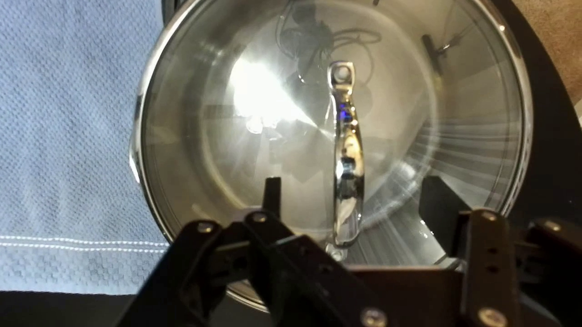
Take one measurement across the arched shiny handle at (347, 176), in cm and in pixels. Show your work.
Real span ≈ 9.6 cm
Edge pixels: (343, 61), (350, 245)
Span in the image = √((350 - 343)² + (245 - 61)²) = 184 px
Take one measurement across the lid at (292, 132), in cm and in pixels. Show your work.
Real span ≈ 24.3 cm
Edge pixels: (134, 132), (530, 132)
Span in the image = 530 - 134 = 396 px
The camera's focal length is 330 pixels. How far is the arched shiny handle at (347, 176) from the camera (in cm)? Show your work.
Distance = focal length × real span / span in the image = 330 × 9.6 / 184 = 17.2 cm
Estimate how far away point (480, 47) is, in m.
0.217
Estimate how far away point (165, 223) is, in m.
0.226
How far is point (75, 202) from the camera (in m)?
0.332
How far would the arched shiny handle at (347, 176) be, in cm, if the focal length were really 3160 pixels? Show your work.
Distance = focal length × real span / span in the image = 3160 × 9.6 / 184 = 164.9 cm
